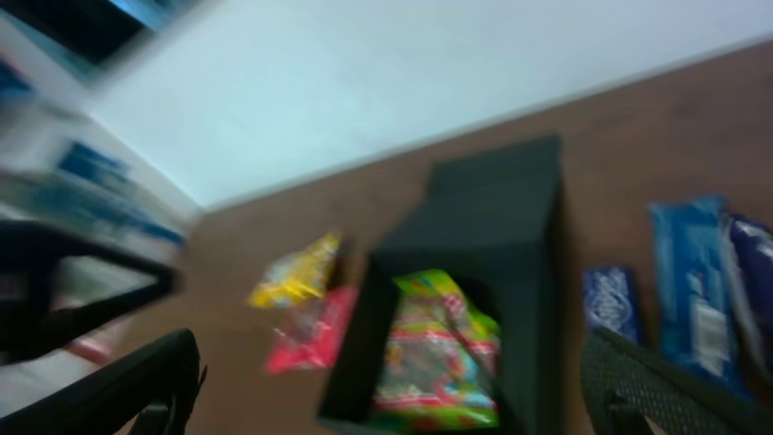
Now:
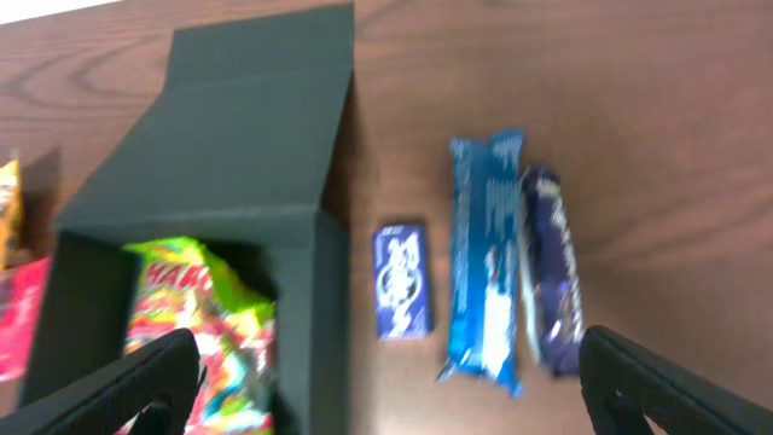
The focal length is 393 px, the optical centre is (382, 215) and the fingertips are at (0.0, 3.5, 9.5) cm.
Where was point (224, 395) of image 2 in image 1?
[460, 381]
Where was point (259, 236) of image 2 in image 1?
[490, 271]
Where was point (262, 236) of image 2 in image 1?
[493, 271]
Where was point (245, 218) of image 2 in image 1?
[487, 248]
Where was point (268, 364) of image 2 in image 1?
[493, 369]
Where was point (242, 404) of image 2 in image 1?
[474, 389]
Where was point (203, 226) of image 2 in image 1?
[453, 260]
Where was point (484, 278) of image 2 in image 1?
[692, 296]
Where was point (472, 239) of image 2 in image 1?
[678, 269]
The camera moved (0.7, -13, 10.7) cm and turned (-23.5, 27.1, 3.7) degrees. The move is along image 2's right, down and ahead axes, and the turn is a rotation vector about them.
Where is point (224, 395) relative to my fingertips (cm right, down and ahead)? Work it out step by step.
Same point in image 1: (460, 381)
Lens distortion: small
With the camera's turn undone = (460, 381) rotated by (23.5, -27.1, -3.7) degrees = (274, 210)
Parallax in y = 210 − 395 = -185 px
Pixels from centre = 210 − 215 = -5 px
Depth = (focal length × move down − pixels from centre × move ahead) ÷ parallax = (393 × (-13) − (-5) × 10.7) ÷ (-185) = (-5109 − (-53.5)) ÷ (-185) = -5055.5 ÷ (-185) = 27.3 cm
Right of the camera ≈ -11.2 cm
Down from the camera ≈ 12.7 cm
From the fingertips = (right, down, depth) − fingertips = (-11.2, 12.7, 27.3) − (0.0, 3.5, 9.5) = (-11.2, 9.2, 17.8) cm
Is that point where the fingertips would close? no
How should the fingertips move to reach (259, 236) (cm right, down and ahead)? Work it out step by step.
Same point in image 1: (490, 271)
Lens distortion: small
With the camera's turn undone = (490, 271) rotated by (23.5, -27.1, -3.7) degrees = (296, 103)
Parallax in y = 103 − 236 = -133 px
Pixels from centre = 103 − 215 = -112 px
Depth = (focal length × move down − pixels from centre × move ahead) ÷ parallax = (393 × (-13) − (-112) × 10.7) ÷ (-133) = (-5109 − (-1198.4)) ÷ (-133) = -3910.6 ÷ (-133) = 29.4 cm
Right of the camera = (x − centre x) × depth ÷ focal length = (259 − 382) × 29.4 ÷ 393 = -9.2 cm
Down from the camera = (y − centre y) × depth ÷ focal length = (236 − 215) × 29.4 ÷ 393 = 1.6 cm
From the fingertips = (right, down, depth) − fingertips = (-9.2, 1.6, 29.4) − (0.0, 3.5, 9.5) = (-9.2, -1.9, 19.9) cm
Is that point where the fingertips would close? no
